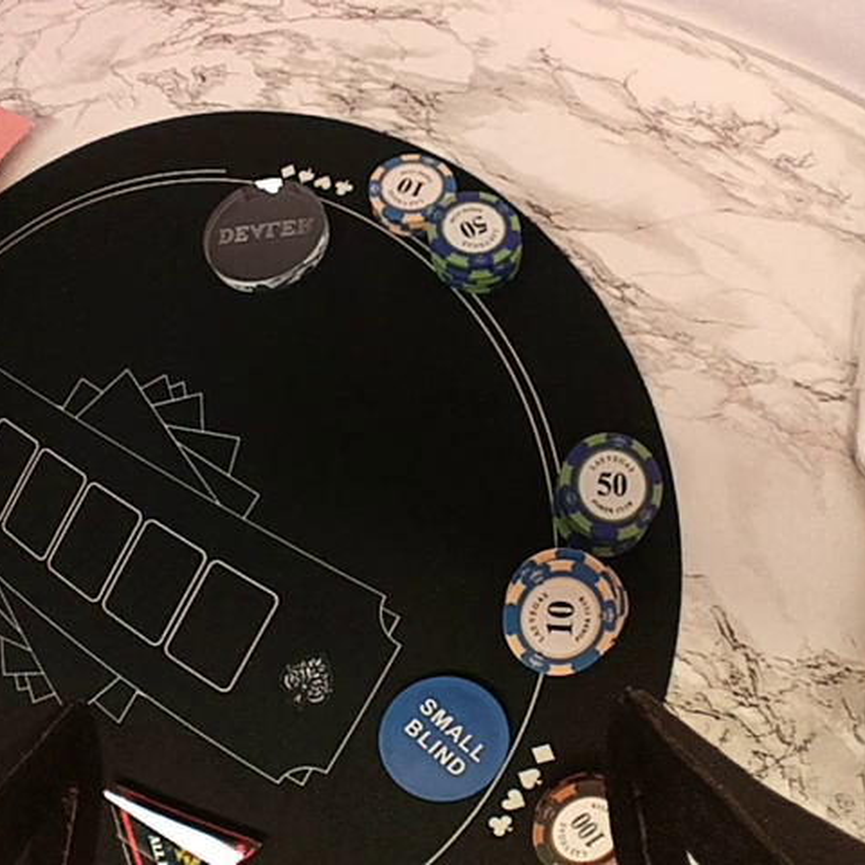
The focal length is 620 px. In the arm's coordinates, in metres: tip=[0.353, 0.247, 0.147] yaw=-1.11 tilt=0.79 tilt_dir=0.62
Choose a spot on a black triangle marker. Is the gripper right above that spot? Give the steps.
Black triangle marker: at (175, 831)
Where the gripper would land: (409, 679)
Error right in the image ~ -0.096 m
Error up in the image ~ -0.069 m
Image right, in the arm's axes = (cos(yaw), sin(yaw)) = (cos(-1.11), sin(-1.11)) = (0.445, -0.896)
Image up, in the arm's axes = (-sin(yaw), cos(yaw)) = (0.896, 0.445)
Move = error right * image right + error up * image up = -0.096 * (0.445, -0.896) + (-0.069) * (0.896, 0.445) = (-0.105, 0.055) m
New position = tip + move = (0.353, 0.247) + (-0.105, 0.055) = (0.248, 0.302) m
Distance to move = sqrt((-0.105)**2 + 0.055**2) = 0.119 m
Lined up (within 0.02 m)? 0.119 >= 0.02, so no
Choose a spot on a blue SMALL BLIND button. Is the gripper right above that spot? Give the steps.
Blue SMALL BLIND button: at (446, 736)
Where the gripper would land: (409, 679)
Error right in the image ~ 0.014 m
Error up in the image ~ -0.021 m
Image right, in the arm's axes = (cos(yaw), sin(yaw)) = (cos(-1.11), sin(-1.11)) = (0.445, -0.896)
Image up, in the arm's axes = (-sin(yaw), cos(yaw)) = (0.896, 0.445)
Move = error right * image right + error up * image up = 0.014 * (0.445, -0.896) + (-0.021) * (0.896, 0.445) = (-0.013, -0.022) m
New position = tip + move = (0.353, 0.247) + (-0.013, -0.022) = (0.340, 0.225) m
Distance to move = sqrt((-0.013)**2 + (-0.022)**2) = 0.026 m
Lined up (within 0.02 m)? 0.026 >= 0.02, so no
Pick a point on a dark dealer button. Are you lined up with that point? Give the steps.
Dark dealer button: at (265, 236)
Where the gripper would land: (409, 679)
Error right in the image ~ -0.058 m
Error up in the image ~ 0.194 m
Image right, in the arm's axes = (cos(yaw), sin(yaw)) = (cos(-1.11), sin(-1.11)) = (0.445, -0.896)
Image up, in the arm's axes = (-sin(yaw), cos(yaw)) = (0.896, 0.445)
Move = error right * image right + error up * image up = -0.058 * (0.445, -0.896) + 0.194 * (0.896, 0.445) = (0.148, 0.138) m
New position = tip + move = (0.353, 0.247) + (0.148, 0.138) = (0.501, 0.385) m
Distance to move = sqrt(0.148**2 + 0.138**2) = 0.202 m
Lined up (within 0.02 m)? 0.202 >= 0.02, so no
